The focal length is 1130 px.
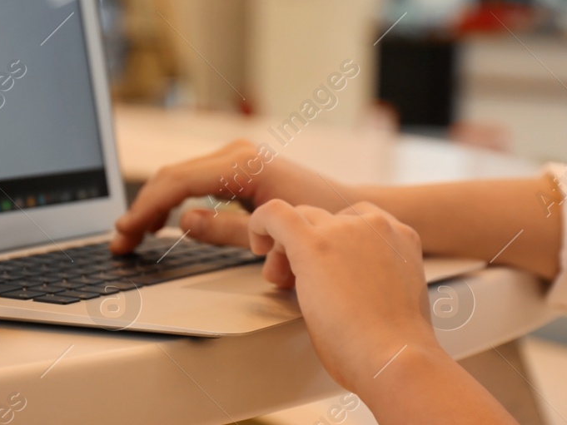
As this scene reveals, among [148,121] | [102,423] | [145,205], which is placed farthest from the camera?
[148,121]

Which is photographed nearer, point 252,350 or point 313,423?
point 252,350

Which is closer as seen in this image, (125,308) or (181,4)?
(125,308)

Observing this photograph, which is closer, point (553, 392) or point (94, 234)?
point (94, 234)

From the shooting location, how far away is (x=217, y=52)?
27.1ft

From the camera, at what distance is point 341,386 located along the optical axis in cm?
71

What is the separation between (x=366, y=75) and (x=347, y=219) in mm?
6106

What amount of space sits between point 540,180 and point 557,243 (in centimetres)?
8

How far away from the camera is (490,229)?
0.94m

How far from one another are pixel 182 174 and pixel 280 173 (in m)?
0.10

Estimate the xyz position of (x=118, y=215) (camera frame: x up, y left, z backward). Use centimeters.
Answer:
(0, 15, -101)

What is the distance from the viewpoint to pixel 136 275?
2.63 ft

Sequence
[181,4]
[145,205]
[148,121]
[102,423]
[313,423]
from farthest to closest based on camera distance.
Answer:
[181,4]
[148,121]
[313,423]
[145,205]
[102,423]

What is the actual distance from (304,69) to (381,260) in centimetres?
672

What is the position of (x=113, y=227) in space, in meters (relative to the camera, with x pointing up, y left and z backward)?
(-0.01, 0.15, -1.00)

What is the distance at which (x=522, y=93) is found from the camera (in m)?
6.29

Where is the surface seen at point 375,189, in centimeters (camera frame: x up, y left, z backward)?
(2, -8, -98)

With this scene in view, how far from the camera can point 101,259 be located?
0.85m

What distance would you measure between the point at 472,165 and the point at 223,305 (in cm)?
93

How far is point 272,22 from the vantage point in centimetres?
763

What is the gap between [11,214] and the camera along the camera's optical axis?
0.90 meters

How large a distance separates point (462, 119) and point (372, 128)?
12.2 ft

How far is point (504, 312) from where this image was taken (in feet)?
2.91
